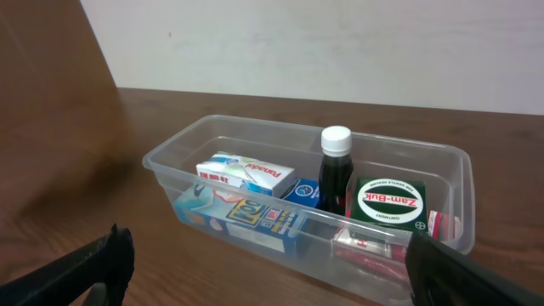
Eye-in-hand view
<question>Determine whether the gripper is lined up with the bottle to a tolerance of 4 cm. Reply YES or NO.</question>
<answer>NO.</answer>
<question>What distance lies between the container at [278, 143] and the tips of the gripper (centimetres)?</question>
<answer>Around 26.7 cm.</answer>
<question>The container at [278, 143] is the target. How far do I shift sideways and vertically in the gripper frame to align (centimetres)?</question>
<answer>Right: 1.0 cm, down: 6.7 cm.</answer>
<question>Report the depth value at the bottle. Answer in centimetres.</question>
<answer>Around 27.9 cm.</answer>
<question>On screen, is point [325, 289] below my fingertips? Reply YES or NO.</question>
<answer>YES.</answer>
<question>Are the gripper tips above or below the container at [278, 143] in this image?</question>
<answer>Below.</answer>
